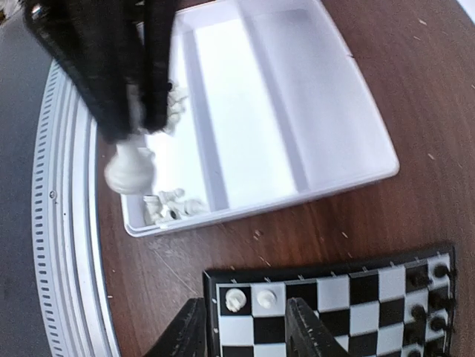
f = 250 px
* **the white tray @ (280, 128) from gripper fingertips:** 21 centimeters.
